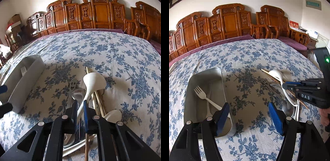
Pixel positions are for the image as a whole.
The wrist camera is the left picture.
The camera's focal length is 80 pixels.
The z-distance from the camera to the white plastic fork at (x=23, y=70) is 244 mm.
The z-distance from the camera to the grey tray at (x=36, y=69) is 216 mm.
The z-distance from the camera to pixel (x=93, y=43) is 327 mm.
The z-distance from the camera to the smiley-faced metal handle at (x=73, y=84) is 190 mm.
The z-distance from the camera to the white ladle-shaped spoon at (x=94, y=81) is 150 mm.
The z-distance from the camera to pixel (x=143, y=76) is 168 mm.
